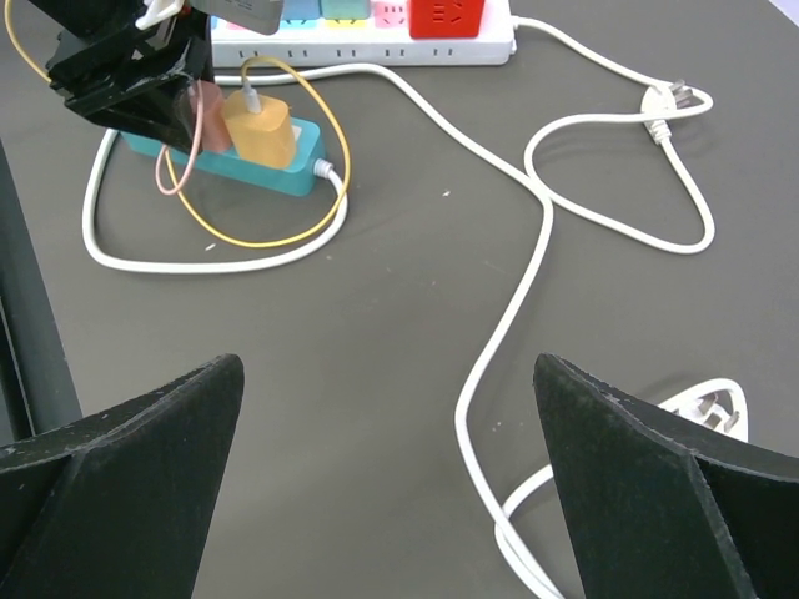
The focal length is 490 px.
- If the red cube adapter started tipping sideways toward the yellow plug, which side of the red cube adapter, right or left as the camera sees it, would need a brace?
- Left
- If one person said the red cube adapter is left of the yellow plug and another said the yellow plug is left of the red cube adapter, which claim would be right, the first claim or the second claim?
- The second claim
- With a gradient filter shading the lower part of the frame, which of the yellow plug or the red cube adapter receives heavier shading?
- The yellow plug
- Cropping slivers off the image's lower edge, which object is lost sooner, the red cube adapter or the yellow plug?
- The yellow plug
